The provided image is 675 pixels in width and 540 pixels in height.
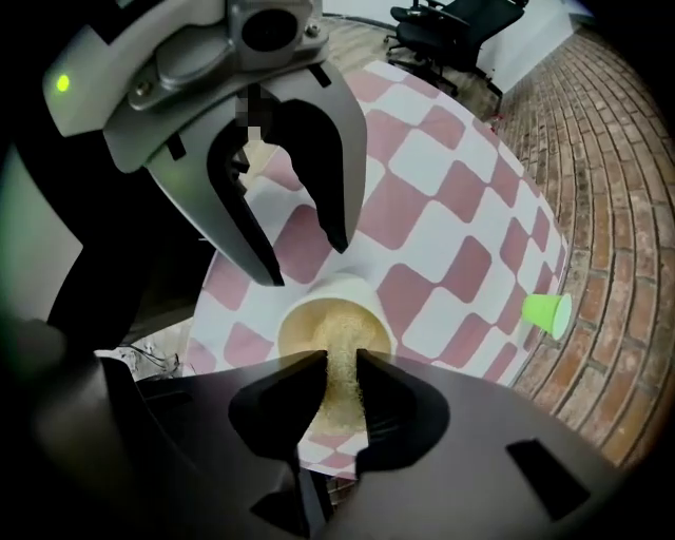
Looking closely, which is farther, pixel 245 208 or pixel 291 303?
pixel 291 303

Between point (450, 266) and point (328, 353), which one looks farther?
point (450, 266)

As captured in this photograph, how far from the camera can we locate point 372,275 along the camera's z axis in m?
0.191

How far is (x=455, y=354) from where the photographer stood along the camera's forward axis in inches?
7.83

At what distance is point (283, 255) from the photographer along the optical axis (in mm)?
191

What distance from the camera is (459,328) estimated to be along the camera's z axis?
0.640 ft

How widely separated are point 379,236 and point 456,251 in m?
0.110

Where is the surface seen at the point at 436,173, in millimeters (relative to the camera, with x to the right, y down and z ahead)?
(130, -134, 178)

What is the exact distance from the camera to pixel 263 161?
19.0 centimetres

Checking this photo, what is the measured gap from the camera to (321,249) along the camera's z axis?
0.623ft

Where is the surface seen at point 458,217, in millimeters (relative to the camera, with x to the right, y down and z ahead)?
(160, -74, 182)

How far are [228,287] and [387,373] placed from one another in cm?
22.2

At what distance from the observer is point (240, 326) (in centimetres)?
20.1

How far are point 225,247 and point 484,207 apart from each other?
1.004ft

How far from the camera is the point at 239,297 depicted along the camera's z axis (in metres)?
0.197

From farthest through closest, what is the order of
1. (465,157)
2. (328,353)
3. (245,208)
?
(465,157)
(328,353)
(245,208)

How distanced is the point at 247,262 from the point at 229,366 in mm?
245
